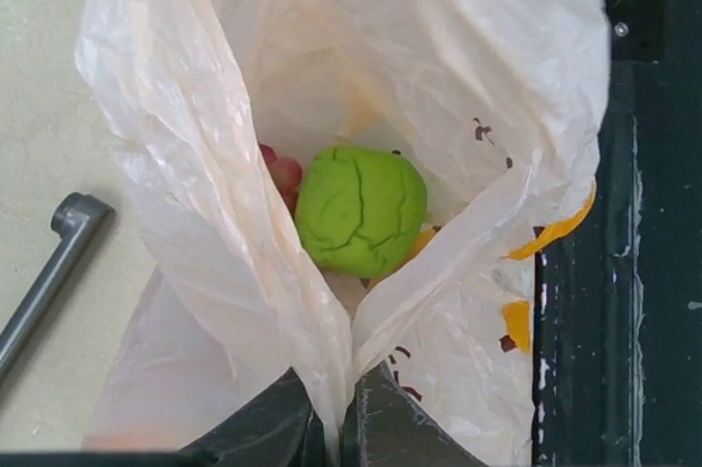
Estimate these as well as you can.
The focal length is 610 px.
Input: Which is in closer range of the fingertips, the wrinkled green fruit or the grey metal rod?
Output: the wrinkled green fruit
